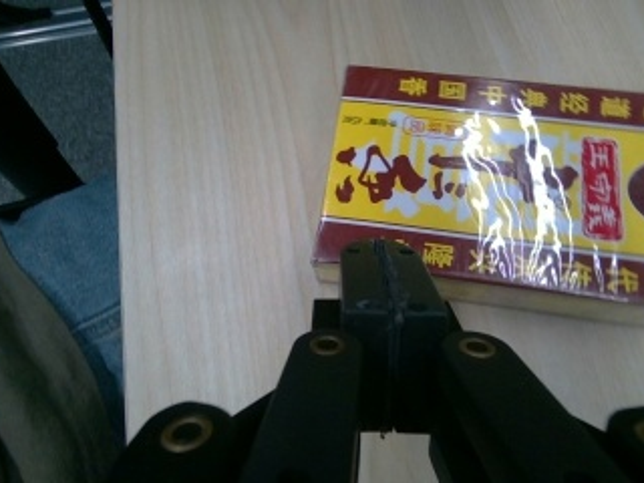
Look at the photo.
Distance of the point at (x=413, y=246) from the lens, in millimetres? 108
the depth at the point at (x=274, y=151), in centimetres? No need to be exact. 15
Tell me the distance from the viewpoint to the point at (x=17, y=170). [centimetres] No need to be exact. 38
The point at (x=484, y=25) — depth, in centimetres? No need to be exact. 16
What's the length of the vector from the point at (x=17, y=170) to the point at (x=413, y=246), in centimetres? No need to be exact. 40
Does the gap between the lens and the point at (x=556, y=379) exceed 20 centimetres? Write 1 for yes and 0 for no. 0
